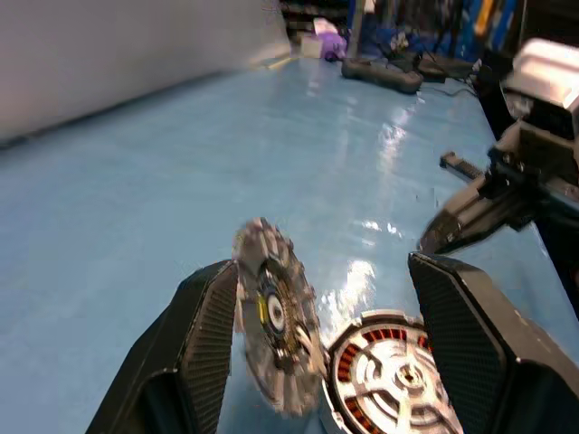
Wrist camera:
1. For the log: distance between pixel column 24, row 345 and the lid at column 276, row 316, in cm? No need to be exact. Answer in a sentence.
I get 16 centimeters.
2. Pixel column 530, row 294 farther than pixel column 413, row 344 by, in cm? No need to be exact. Tell me briefly.
About 9 centimeters.
3. Between the lid at column 276, row 316 and pixel column 382, row 347, which is at greater depth? Answer in a sentence.
That would be pixel column 382, row 347.
4. How far away from the viewer does pixel column 109, row 297 sit, in cm? No need to be exact. Tell me briefly.
24 centimeters from the camera.
